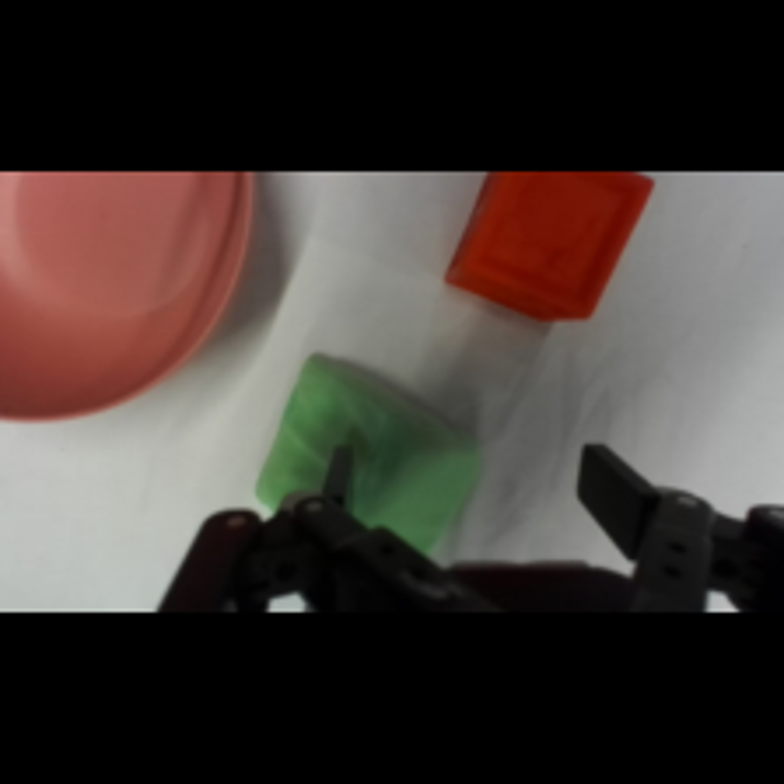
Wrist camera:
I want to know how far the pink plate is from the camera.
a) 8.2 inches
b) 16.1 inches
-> a
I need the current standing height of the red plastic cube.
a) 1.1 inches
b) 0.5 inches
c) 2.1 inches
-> c
